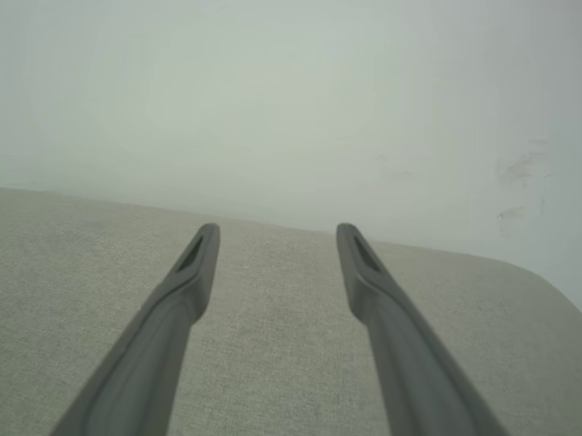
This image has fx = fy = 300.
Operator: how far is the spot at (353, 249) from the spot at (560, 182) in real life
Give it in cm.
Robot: Around 67.4 cm.
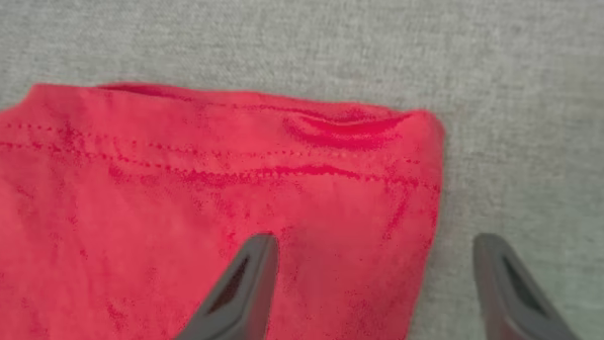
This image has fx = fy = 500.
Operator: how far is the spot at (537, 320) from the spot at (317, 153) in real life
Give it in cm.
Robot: Around 7.9 cm.
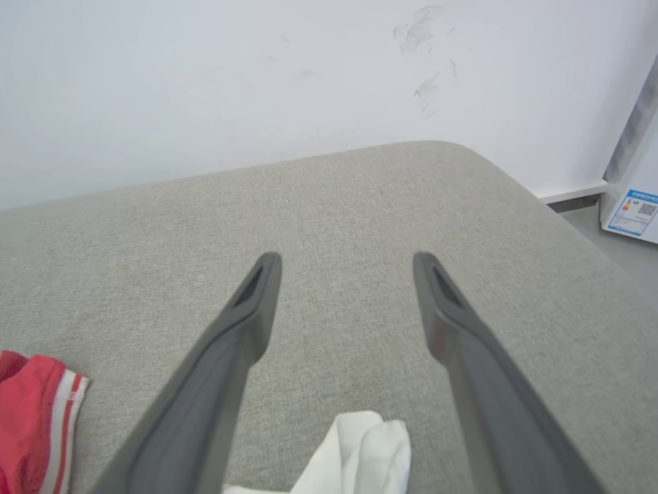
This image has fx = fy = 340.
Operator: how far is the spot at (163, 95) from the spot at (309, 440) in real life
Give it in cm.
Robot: Around 53.0 cm.
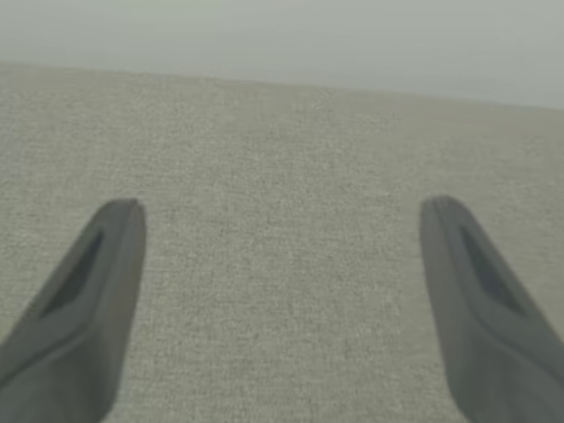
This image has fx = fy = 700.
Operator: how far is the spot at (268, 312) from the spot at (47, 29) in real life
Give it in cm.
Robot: Around 43.1 cm.
